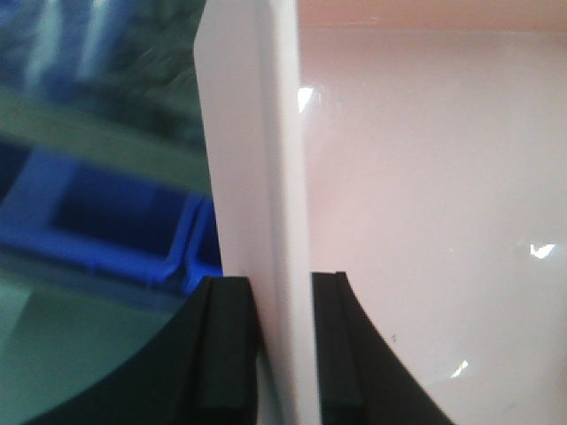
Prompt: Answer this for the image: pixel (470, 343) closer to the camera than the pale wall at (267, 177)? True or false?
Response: False.

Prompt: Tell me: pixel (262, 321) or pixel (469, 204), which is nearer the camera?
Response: Pixel (262, 321).

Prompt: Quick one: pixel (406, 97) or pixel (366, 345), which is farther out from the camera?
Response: Pixel (406, 97).

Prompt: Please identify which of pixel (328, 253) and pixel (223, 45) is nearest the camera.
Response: Pixel (223, 45).

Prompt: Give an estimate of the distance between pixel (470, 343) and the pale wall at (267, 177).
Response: 0.168 m.

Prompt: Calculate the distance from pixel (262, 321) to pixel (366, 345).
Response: 0.025 m.

